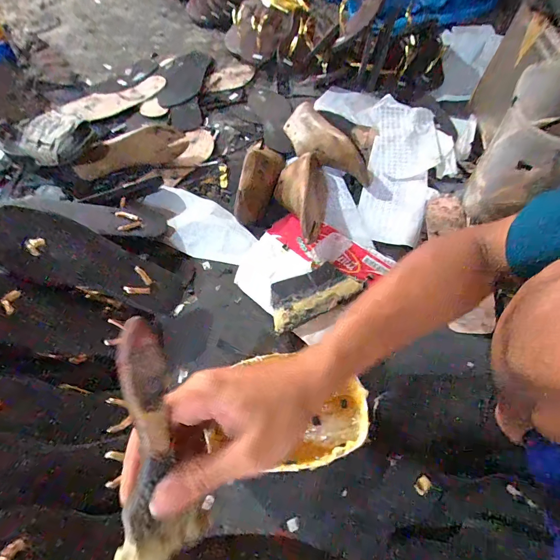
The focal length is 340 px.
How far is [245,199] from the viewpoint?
62.2 centimetres

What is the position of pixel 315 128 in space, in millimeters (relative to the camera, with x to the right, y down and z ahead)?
(74, -316, 717)

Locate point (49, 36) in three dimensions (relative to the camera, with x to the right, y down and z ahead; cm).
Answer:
(-64.6, -68.3, 96.4)

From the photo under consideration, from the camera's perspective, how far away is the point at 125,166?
699 millimetres

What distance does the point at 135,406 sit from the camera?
0.660ft

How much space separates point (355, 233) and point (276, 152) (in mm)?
268

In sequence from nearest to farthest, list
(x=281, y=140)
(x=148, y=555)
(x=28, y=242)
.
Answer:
(x=148, y=555)
(x=28, y=242)
(x=281, y=140)

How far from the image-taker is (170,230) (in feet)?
2.053

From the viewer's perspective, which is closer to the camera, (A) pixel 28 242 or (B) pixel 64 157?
(A) pixel 28 242

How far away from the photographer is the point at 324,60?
0.910 metres

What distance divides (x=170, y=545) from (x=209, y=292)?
1.313 feet

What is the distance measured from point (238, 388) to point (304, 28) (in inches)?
40.27

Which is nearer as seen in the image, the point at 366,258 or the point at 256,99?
the point at 366,258

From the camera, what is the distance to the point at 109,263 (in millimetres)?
522

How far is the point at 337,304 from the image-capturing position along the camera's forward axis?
1.756 feet

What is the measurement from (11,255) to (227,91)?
0.659 meters

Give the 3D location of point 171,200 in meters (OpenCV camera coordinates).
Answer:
(-0.207, -0.152, 0.659)

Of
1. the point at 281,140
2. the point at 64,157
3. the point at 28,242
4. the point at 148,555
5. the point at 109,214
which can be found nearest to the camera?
the point at 148,555

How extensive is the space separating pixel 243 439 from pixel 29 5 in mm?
1496

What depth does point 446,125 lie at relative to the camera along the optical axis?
31.39 inches

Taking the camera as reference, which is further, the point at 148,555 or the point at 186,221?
the point at 186,221

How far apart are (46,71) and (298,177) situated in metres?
0.795

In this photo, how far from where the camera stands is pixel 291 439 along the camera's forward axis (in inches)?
8.68
